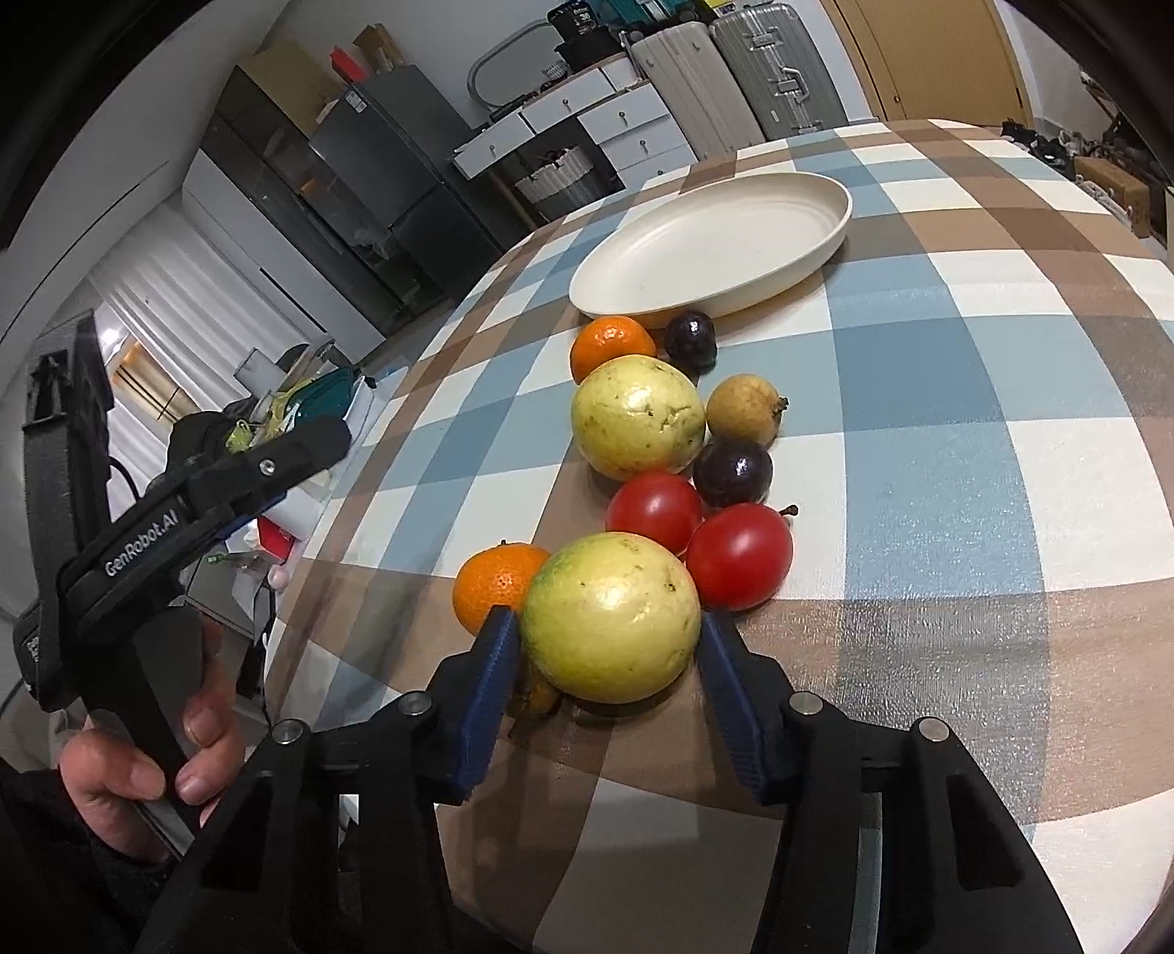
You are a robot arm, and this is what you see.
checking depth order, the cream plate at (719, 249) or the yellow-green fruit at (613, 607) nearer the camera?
That's the yellow-green fruit.
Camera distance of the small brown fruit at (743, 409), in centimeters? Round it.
Roughly 15 centimeters.
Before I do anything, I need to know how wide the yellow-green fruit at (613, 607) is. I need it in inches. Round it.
2 inches, roughly.
